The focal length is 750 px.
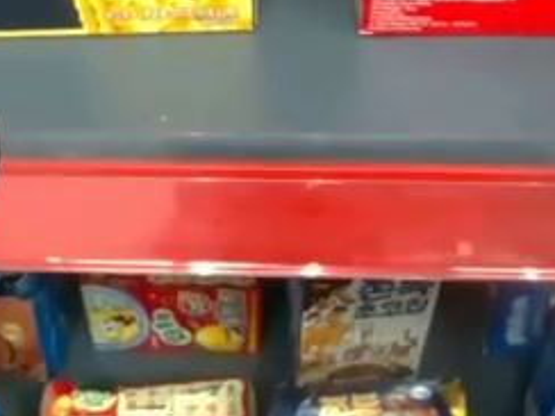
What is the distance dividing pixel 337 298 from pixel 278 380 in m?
0.116

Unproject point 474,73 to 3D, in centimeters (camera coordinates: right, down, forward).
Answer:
(7.3, -5.1, 28.5)

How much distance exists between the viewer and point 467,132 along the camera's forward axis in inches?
10.25

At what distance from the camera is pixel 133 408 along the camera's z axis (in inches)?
21.28

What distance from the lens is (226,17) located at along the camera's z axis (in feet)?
0.956

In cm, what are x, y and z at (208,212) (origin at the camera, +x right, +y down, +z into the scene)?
(-2.4, 0.1, 25.2)

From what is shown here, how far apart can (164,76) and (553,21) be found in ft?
0.508

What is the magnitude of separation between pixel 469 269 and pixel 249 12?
0.128 m

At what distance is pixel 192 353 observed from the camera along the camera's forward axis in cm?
61.1

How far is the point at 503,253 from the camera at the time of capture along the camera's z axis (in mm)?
266

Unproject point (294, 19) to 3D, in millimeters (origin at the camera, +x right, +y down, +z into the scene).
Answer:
(6, -78, 306)

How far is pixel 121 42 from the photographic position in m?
0.292

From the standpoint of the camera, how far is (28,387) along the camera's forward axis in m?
0.602

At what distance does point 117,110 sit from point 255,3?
7.2 centimetres

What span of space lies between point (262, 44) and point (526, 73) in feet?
0.331

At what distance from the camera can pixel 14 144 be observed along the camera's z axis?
0.252 m

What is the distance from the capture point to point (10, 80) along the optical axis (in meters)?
0.274

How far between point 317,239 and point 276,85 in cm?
6.1
